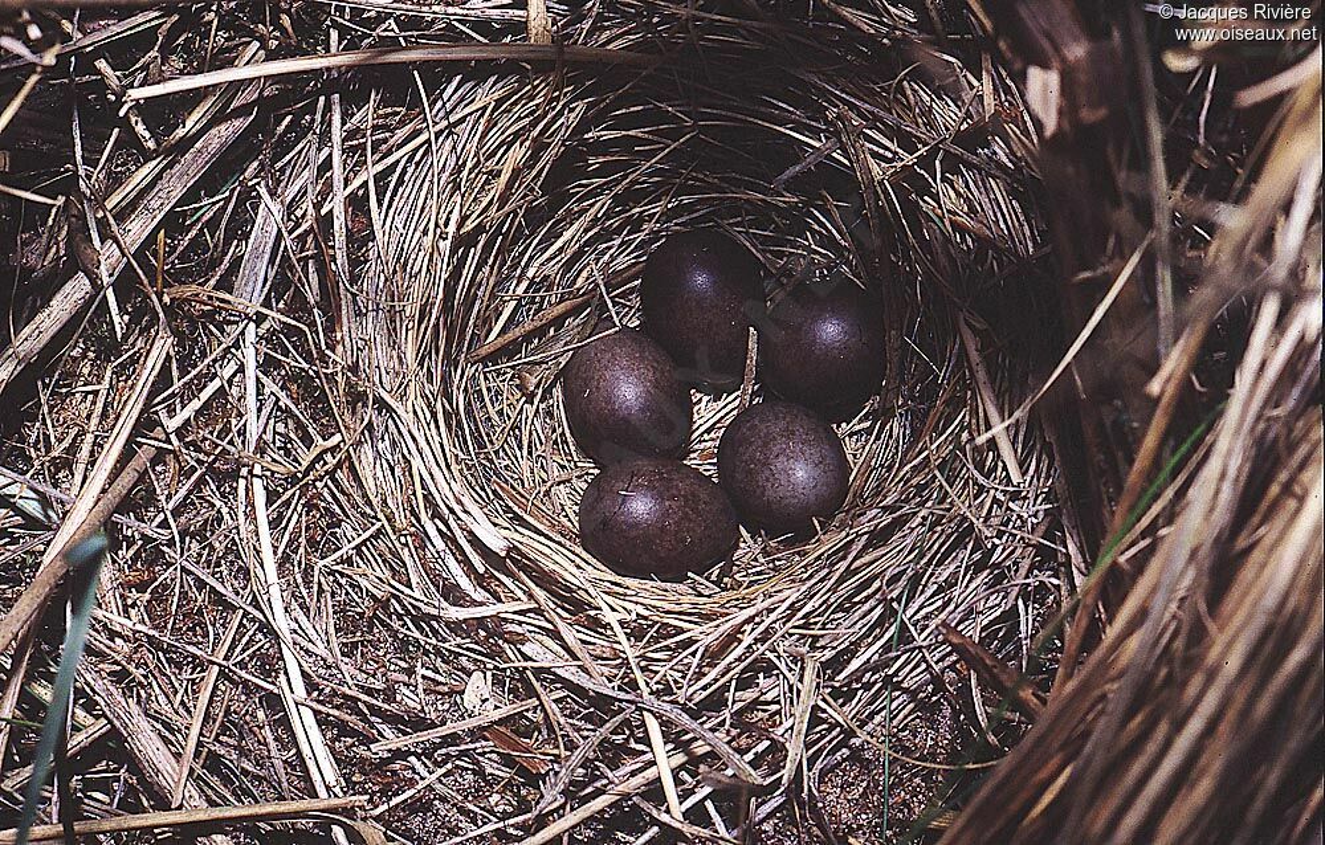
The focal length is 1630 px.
<question>depth of the speckled egg at pixel (656, 519)
Use cm.</question>
<answer>approximately 20 centimeters</answer>
<question>Could you estimate how far the spot at (974, 639) is from the camera? Use cm.</question>
<answer>approximately 18 centimeters</answer>
<question>Could you work out the distance between the thin dry stick at pixel (399, 60) and the speckled egg at pixel (656, 519)? Use cm.</question>
<answer>approximately 6 centimeters</answer>
<question>What depth does the camera see the thin dry stick at pixel (399, 60) at? Use cm.</question>
<answer>approximately 19 centimeters</answer>
<question>hey which is further back, the clutch of eggs or the spot at (1020, 648)</question>
<answer>the clutch of eggs</answer>
